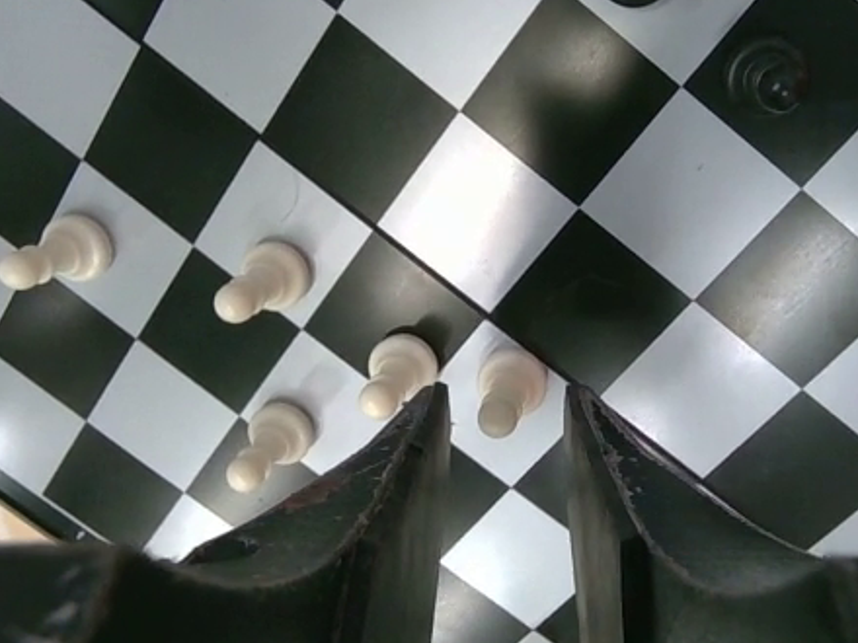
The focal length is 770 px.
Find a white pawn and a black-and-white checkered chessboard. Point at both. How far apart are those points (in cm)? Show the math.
White pawn: at (73, 250), depth ≈ 17.4 cm
Black-and-white checkered chessboard: at (221, 37), depth ≈ 16.0 cm
Difference in the image plane ≈ 5.9 cm
Depth difference = 17.4 - 16.0 = 1.4 cm
Total distance = √(difference in the image plane² + depth difference²) = √(5.9² + 1.4²) = 6.1 cm
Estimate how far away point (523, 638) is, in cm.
20.4
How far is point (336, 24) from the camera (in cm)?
15.5
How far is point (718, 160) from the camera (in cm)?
15.3
